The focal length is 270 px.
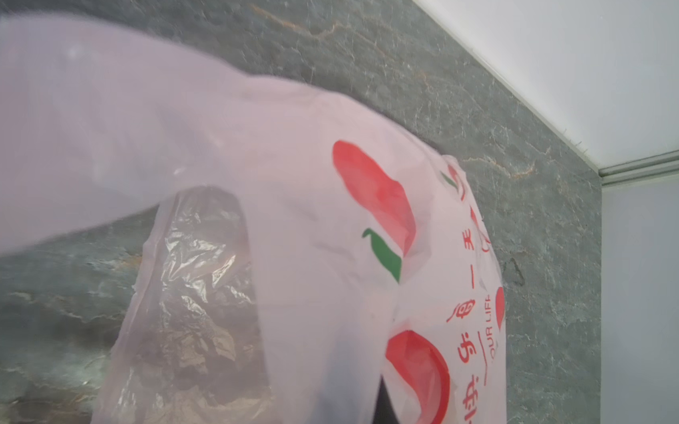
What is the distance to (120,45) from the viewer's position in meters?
0.238

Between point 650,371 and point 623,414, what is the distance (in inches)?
2.93

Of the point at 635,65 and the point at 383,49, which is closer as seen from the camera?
the point at 383,49

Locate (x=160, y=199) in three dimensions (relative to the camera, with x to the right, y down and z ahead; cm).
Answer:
(-14.9, -1.0, 23.1)

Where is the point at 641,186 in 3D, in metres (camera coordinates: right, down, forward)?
(0.612, -0.048, 0.515)

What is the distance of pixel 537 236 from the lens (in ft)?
1.405

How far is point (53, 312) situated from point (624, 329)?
739mm

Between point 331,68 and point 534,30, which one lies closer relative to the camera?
point 331,68

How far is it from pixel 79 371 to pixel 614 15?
695 millimetres

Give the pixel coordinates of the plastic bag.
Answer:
(316, 150)

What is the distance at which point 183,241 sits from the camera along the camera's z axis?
23.3 cm

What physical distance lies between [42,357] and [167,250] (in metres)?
0.092

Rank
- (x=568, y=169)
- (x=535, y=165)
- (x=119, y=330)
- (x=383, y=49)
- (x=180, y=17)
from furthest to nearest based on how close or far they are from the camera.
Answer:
(x=568, y=169)
(x=535, y=165)
(x=383, y=49)
(x=180, y=17)
(x=119, y=330)

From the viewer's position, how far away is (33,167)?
204 millimetres

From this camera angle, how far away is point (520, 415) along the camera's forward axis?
356 millimetres

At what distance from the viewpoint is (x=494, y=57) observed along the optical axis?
44.8 centimetres

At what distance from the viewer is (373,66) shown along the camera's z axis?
347 mm

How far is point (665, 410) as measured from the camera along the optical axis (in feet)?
1.252
